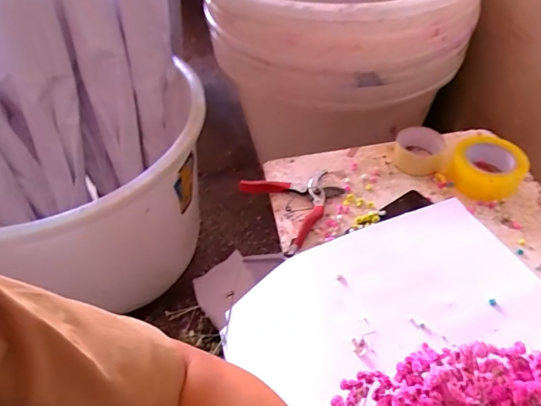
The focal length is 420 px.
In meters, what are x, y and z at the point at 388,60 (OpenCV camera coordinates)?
(0.262, -0.317, 0.914)

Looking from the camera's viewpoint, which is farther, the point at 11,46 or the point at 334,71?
the point at 11,46

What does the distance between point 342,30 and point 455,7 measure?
270mm

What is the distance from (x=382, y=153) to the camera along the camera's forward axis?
800 mm

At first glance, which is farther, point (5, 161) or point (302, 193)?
point (5, 161)

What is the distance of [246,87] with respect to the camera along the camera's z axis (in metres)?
1.152

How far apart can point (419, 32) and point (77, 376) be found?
0.901 metres

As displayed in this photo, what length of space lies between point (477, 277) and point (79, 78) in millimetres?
1022

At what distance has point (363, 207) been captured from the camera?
0.708 m

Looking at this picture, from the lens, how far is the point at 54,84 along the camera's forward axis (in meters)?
1.046

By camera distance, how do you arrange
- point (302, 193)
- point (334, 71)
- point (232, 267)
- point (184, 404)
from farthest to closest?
point (232, 267), point (334, 71), point (302, 193), point (184, 404)

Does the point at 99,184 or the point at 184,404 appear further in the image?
the point at 99,184

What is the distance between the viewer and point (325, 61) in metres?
0.928

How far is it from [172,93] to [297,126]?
34.4 cm

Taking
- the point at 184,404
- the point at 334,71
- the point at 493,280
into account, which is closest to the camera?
the point at 184,404

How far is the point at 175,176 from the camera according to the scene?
96.4 cm

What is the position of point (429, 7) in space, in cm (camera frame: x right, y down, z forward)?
(33.8, -41.5, 86.5)

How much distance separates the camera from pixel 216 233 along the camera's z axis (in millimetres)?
1565

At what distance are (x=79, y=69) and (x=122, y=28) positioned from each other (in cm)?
15.7

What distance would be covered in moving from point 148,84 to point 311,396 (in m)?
0.871

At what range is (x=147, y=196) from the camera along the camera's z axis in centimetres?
87.7

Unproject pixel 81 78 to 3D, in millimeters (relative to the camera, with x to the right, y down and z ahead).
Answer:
(-479, -315, 1098)

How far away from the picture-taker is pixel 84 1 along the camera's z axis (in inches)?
39.95
